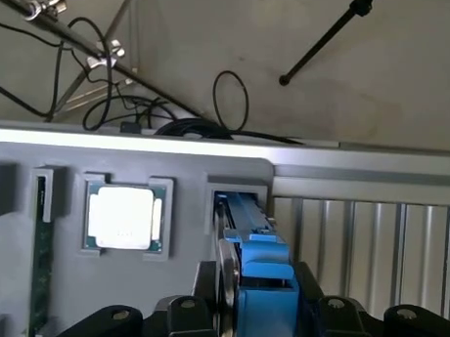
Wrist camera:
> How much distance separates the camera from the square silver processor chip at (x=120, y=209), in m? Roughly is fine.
0.26
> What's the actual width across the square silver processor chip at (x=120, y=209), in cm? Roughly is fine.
4
